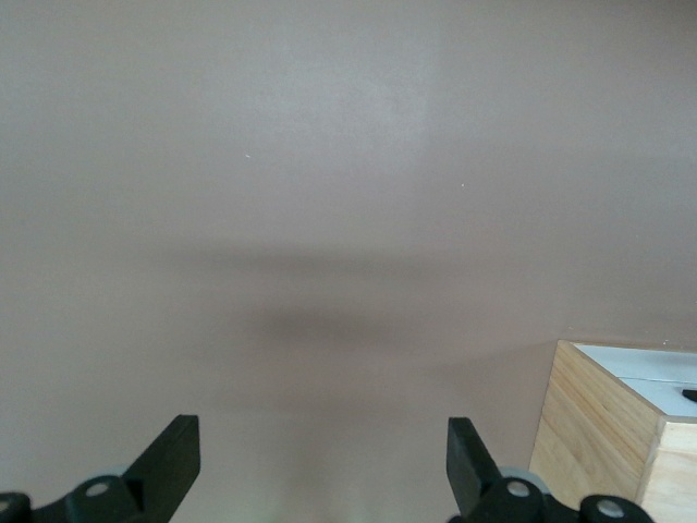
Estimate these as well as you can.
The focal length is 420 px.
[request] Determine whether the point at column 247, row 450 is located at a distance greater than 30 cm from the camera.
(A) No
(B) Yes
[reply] B
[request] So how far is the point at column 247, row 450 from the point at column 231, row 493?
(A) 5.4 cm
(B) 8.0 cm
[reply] B
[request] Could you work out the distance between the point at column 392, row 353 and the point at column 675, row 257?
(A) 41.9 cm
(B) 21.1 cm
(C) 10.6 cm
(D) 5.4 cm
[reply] A
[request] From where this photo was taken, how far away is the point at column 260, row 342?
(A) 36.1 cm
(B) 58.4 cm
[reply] B
